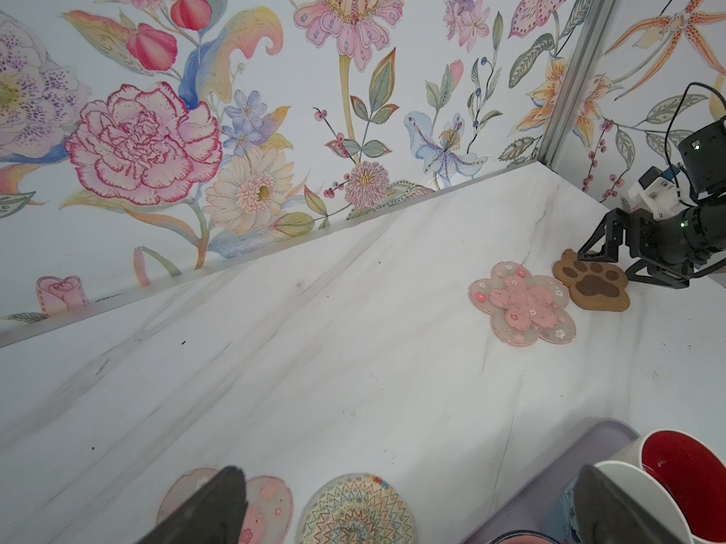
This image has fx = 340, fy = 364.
Q1. Could you estimate how far the pink flower coaster at pixel (523, 298) is from the fingertips of the gripper?
A1. 450 mm

Q2. Identify whether the end effector should move up or down in the wrist image to point at the woven round coaster at pixel (355, 536).
A2. Down

Q3. How far is the tray at pixel (611, 435) beyond where the jaws currently end, along the gripper axis?
A3. 211 mm

Q4. So is the tray at pixel (611, 435) left of the fingers, or right of them?
A4. Right

Q5. what's the forward distance to the woven round coaster at pixel (355, 536) from the fingertips along the tool axis
A5. 124 mm

Q6. Does the woven round coaster at pixel (355, 536) appear on the right-hand side relative to the gripper?
A6. No

